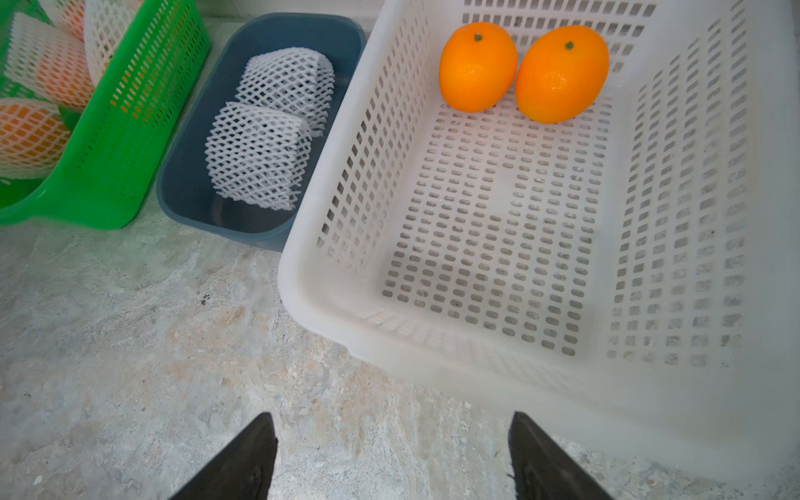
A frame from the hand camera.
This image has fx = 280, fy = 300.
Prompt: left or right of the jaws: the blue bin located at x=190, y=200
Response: From what I can see, left.

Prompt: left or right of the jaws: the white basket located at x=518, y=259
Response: From what I can see, right.

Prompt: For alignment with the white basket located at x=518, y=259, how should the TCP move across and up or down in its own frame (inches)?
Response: Go 4.6 inches right and 0.9 inches down.

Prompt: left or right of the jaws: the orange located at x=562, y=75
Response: From what I can see, right.

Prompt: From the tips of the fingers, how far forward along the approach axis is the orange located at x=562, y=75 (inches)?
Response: Around 8.8 inches to go.

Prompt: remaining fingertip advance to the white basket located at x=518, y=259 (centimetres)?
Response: 17.0 centimetres.

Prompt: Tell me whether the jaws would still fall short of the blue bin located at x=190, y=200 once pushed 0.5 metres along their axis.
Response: no

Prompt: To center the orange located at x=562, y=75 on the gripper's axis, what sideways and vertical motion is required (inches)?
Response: Move the gripper 5.9 inches right and 4.5 inches up.

